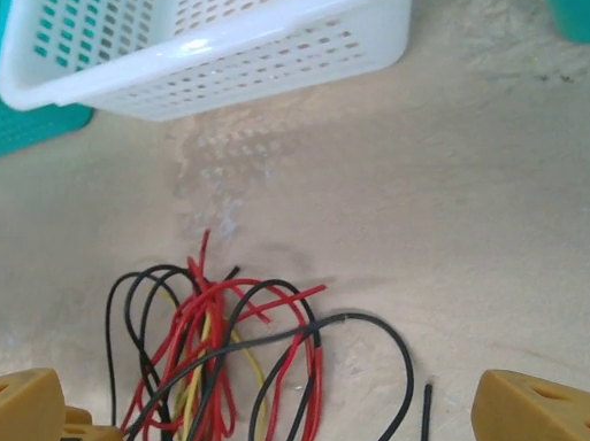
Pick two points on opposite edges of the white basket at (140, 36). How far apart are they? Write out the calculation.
True span ≈ 24.3 cm
Edge pixels: (5, 37), (407, 37)
Span in pixels = 407 - 5 = 402 px
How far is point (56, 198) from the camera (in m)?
0.391
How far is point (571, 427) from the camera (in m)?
0.068
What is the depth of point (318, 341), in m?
0.241
